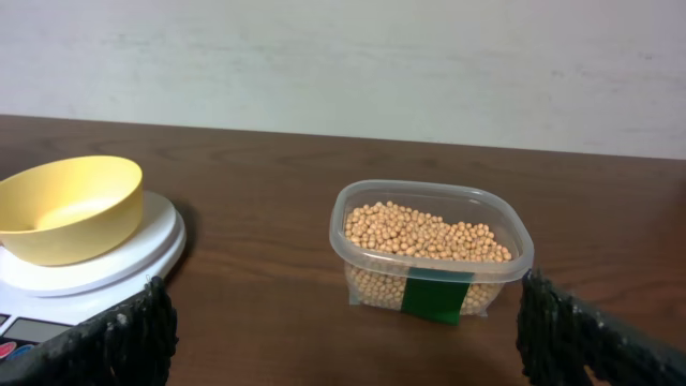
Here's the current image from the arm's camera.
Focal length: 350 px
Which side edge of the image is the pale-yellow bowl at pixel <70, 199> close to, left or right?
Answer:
left
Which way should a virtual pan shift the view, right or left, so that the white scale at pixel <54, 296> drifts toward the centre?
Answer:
left
